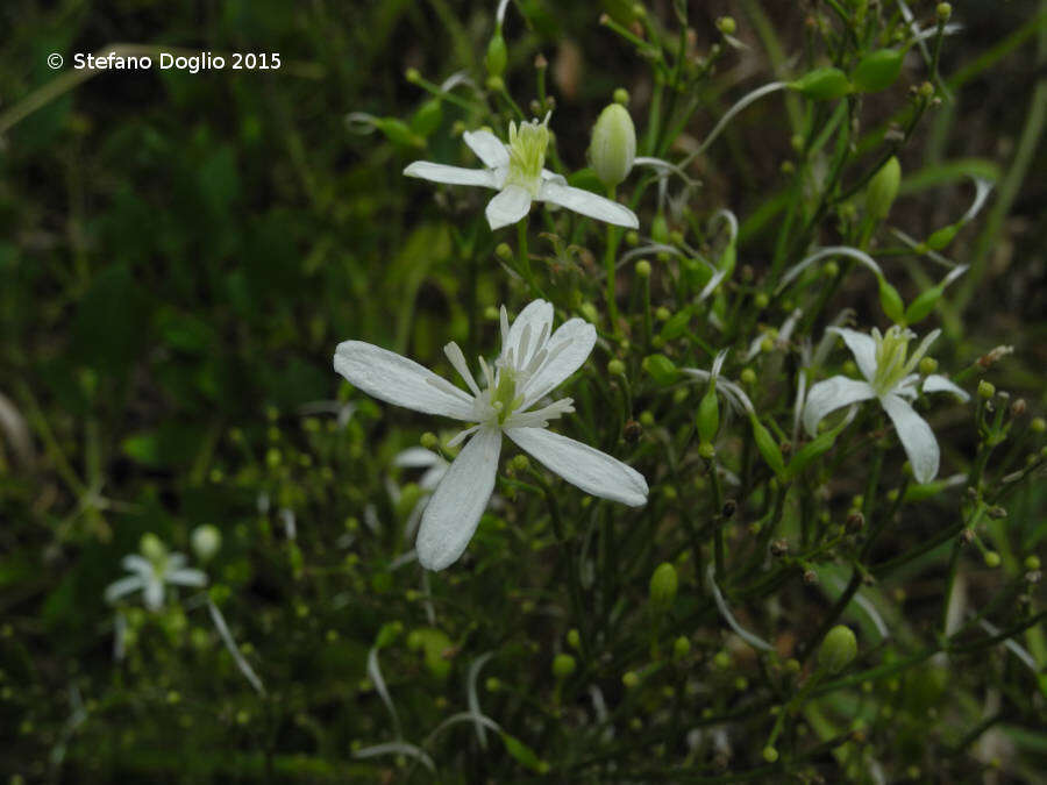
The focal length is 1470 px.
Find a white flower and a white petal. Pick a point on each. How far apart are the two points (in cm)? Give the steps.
White flower: at (494, 419), depth ≈ 11.5 cm
White petal: at (583, 465), depth ≈ 11.1 cm
Difference in the image plane ≈ 0.8 cm
Depth difference = 11.5 − 11.1 = 0.4 cm
Total distance = √(difference in the image plane² + depth difference²) = √(0.8² + 0.4²) = 0.9 cm
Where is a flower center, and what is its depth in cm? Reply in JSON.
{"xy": [527, 154], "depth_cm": 12.0}
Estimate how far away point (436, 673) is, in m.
0.150
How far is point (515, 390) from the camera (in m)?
0.114
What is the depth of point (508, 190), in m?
0.118
